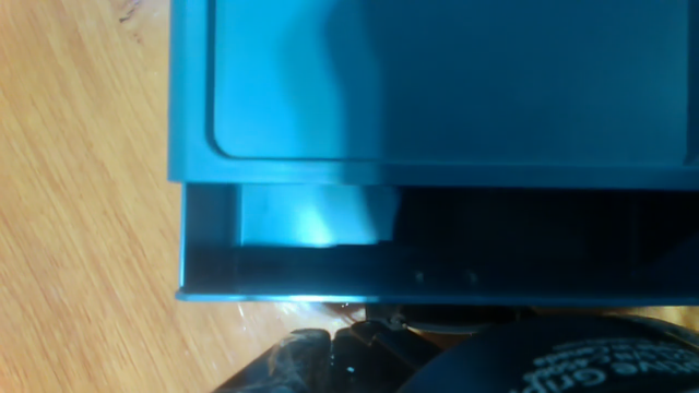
Checking: how far is pixel <63, 321> from my camera right now? Answer: approximately 245 mm
what is distance of pixel <76, 69> to the camera Answer: approximately 245 mm
depth of pixel <103, 34> Answer: approximately 244 mm
Verify: pixel <437, 134> has smaller depth from the camera than pixel <459, 242>. Answer: yes
